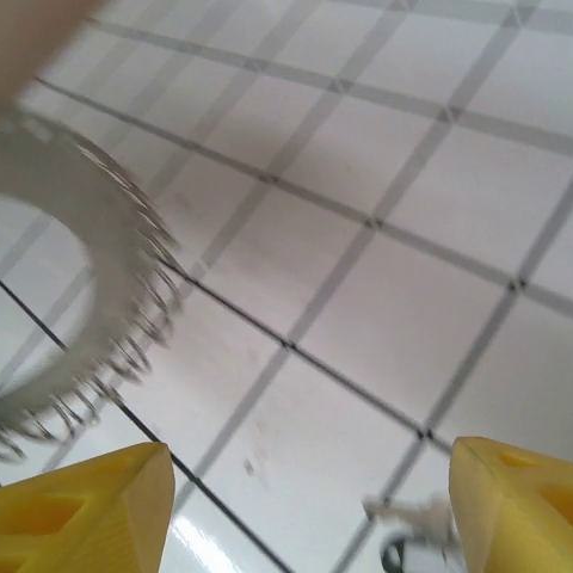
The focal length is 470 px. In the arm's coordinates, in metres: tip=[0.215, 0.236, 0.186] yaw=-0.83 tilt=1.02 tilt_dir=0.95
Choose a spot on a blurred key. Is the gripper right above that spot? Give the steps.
Blurred key: pixel (419, 530)
Spot straight below the gripper: (424, 521)
Gap right in the picture: about -0.003 m
Gap up in the picture: about -0.004 m
Picture right, in the arm's axes = (cos(yaw), sin(yaw)) = (cos(-0.83), sin(-0.83)) = (0.675, -0.738)
Picture up, in the arm's axes = (-sin(yaw), cos(yaw)) = (0.738, 0.675)
Move = gap right * picture right + gap up * picture up = -0.003 * (0.675, -0.738) + (-0.004) * (0.738, 0.675) = (-0.005, 0.000) m
New position = tip + move = (0.215, 0.236) + (-0.005, 0.000) = (0.210, 0.236) m
Length of the move = sqrt((-0.005)^2 + 0.000^2) = 0.005 m
Lined up (within 0.02 m)? 0.005 < 0.02, so yes
